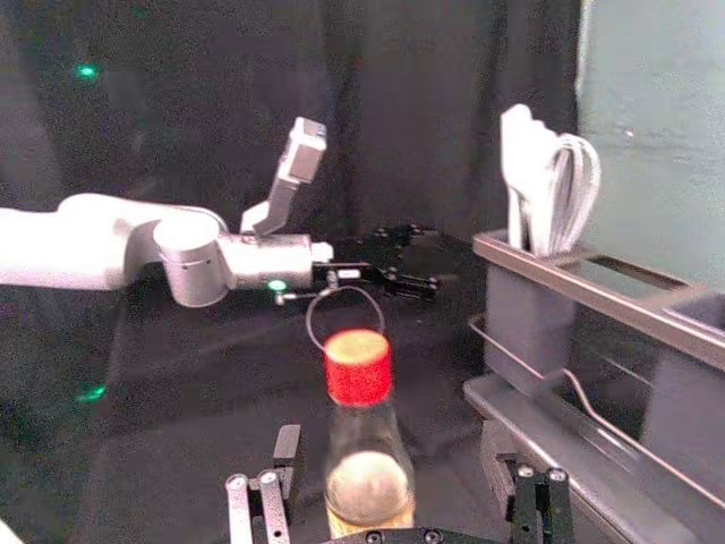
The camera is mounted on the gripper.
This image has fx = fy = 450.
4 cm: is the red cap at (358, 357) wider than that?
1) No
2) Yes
1
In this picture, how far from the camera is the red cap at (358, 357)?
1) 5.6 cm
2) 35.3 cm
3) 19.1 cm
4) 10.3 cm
3
